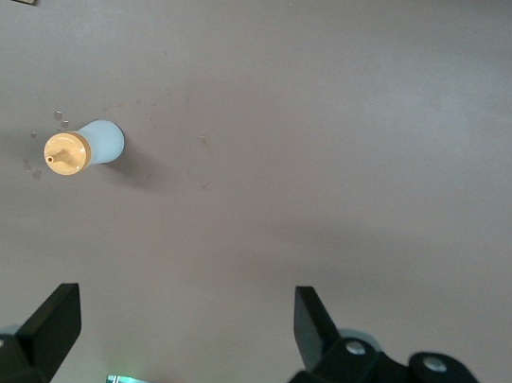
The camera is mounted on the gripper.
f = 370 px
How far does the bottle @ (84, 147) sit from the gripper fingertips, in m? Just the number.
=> 0.33
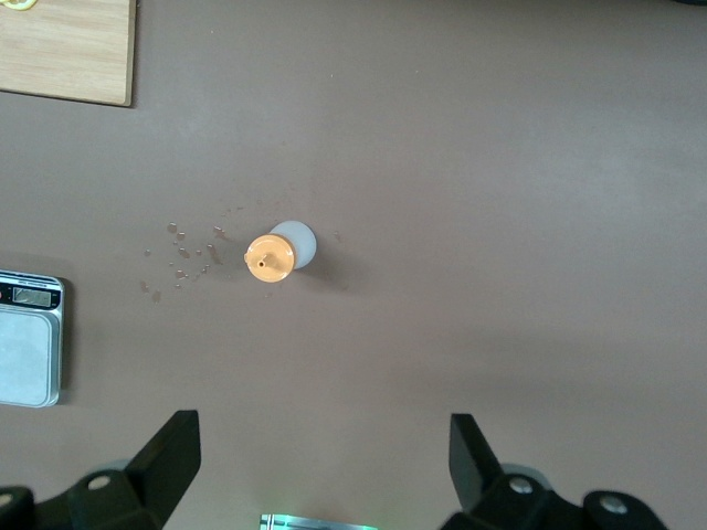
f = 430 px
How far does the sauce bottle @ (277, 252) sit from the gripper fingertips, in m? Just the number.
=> 0.32
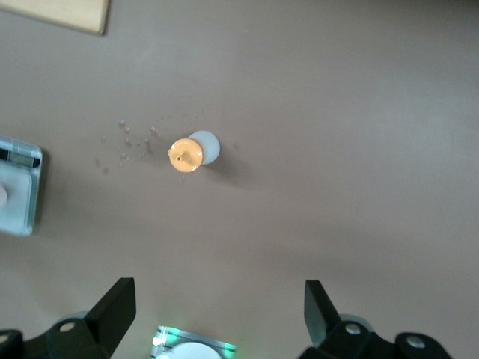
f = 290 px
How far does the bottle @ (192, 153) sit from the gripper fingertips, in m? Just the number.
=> 0.31
